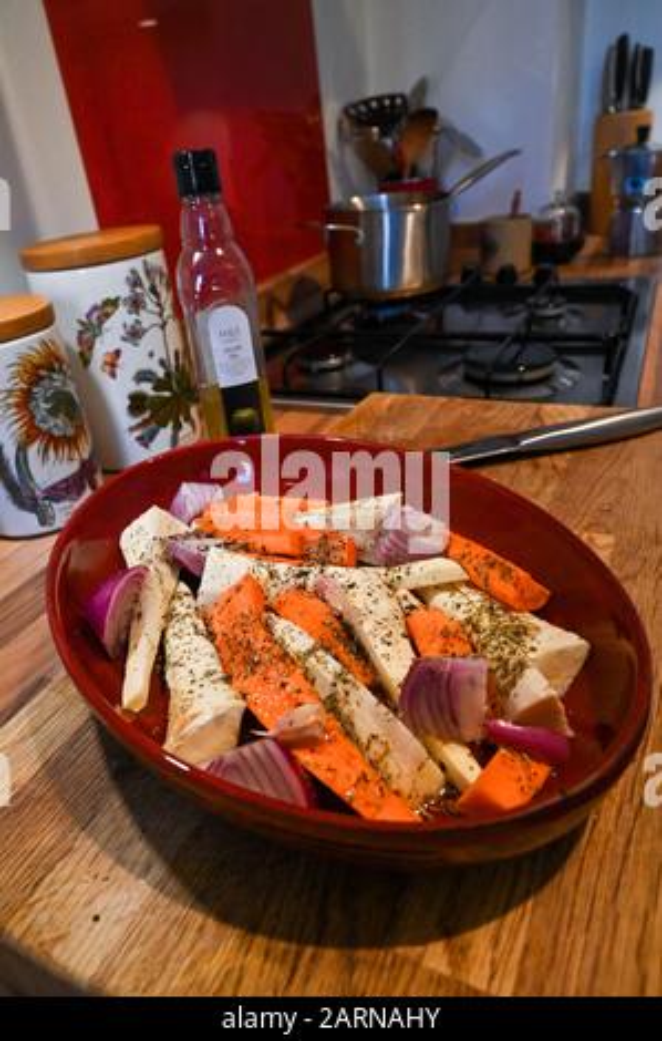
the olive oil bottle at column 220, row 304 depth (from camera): 76.5 cm
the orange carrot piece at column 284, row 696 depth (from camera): 47.5 cm
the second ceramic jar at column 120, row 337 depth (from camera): 74.9 cm
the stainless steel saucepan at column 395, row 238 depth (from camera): 111.0 cm
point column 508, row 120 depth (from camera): 140.9 cm
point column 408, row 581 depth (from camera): 55.0 cm
